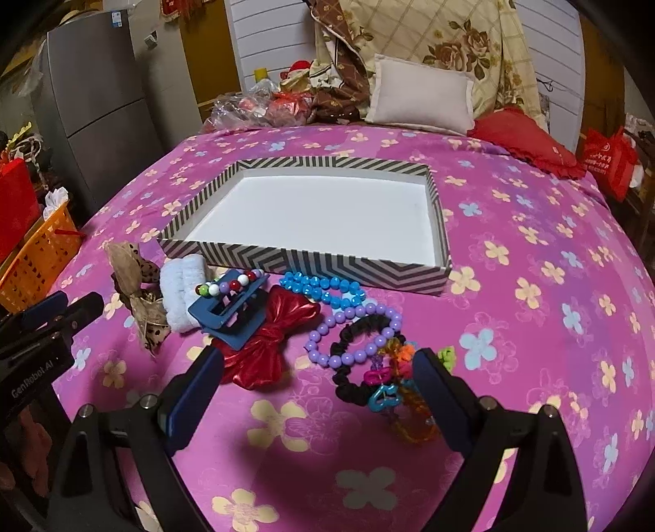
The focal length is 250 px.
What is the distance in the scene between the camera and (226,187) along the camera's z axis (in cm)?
39.1

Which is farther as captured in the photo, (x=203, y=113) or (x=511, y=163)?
(x=203, y=113)

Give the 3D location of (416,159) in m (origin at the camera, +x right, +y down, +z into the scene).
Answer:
(0.198, -0.235, 0.421)

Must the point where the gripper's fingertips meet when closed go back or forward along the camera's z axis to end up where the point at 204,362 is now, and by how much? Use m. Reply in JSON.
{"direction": "back", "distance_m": 0.038}

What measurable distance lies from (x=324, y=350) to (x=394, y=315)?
62 mm

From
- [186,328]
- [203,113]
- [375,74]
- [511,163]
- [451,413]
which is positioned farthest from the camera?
[203,113]

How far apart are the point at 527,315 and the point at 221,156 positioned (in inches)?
28.09

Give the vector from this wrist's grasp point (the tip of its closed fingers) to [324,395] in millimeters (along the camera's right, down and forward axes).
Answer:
(5, 47, 39)

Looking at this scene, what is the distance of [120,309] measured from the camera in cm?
24.9

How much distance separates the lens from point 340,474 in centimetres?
12.7

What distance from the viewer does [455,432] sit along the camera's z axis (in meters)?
0.064

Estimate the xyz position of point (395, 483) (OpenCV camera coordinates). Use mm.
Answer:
(52, 132, 117)

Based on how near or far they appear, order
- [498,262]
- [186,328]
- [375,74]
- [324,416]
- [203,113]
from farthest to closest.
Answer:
[203,113] → [375,74] → [498,262] → [186,328] → [324,416]

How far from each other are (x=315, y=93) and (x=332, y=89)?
0.079m

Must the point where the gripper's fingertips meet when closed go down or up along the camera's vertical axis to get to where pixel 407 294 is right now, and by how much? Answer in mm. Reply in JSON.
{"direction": "up", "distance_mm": 23}

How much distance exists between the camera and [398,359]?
0.485 ft

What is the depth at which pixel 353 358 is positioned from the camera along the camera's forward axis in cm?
17.1

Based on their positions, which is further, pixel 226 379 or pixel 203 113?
pixel 203 113

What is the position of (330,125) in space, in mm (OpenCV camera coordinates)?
(55, -584, 816)

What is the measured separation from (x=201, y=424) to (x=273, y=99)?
108.5 cm

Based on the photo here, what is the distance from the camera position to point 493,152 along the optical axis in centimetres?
46.4

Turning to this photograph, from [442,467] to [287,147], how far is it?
635mm

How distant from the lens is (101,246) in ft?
1.220

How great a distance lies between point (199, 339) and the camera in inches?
8.33

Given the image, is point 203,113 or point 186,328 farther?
point 203,113

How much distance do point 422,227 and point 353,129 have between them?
48.9 centimetres

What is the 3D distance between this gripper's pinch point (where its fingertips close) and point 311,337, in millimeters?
67
